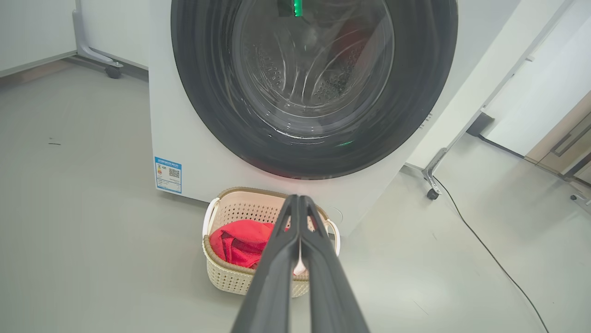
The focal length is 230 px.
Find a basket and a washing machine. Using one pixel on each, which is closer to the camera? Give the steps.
Basket: at (243, 202), depth ~ 54.8 cm
Washing machine: at (298, 83), depth ~ 47.4 cm
Compare the depths: 47.4 < 54.8
Closer: washing machine
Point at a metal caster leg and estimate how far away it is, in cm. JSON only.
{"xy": [434, 192], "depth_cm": 111.3}
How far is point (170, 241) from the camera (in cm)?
51.6
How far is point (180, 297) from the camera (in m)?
0.435
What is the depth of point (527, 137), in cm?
273.2
